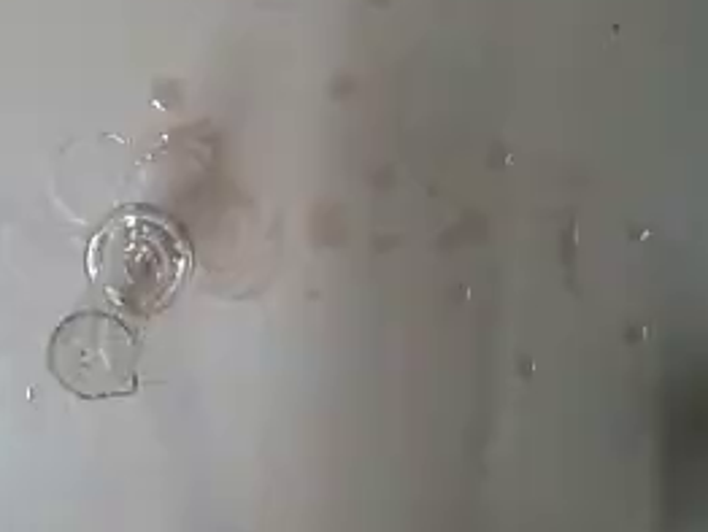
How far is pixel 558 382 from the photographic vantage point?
2.027 ft

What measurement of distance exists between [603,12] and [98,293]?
31.5cm

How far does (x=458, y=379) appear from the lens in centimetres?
60.9

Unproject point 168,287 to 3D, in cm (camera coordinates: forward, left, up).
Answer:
(57.8, 10.4, -1.2)

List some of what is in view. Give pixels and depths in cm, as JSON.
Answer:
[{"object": "cylinder", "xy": [122, 257], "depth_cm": 57.3}]

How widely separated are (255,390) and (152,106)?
0.169 meters

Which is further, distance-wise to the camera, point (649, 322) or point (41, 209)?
point (649, 322)

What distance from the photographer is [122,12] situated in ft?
1.818

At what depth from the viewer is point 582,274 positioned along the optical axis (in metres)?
0.611

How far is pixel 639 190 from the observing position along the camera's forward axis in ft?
1.997

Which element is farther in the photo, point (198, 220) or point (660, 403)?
point (660, 403)

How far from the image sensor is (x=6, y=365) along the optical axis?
0.572 meters

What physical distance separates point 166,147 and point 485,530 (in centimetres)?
28.9

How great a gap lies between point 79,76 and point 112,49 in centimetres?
2.3

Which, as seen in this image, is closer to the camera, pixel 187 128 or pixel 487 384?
pixel 187 128

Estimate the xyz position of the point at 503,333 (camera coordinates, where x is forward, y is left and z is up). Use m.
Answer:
(0.609, -0.083, -0.039)

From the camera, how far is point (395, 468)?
2.007 feet

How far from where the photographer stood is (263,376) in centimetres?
59.3
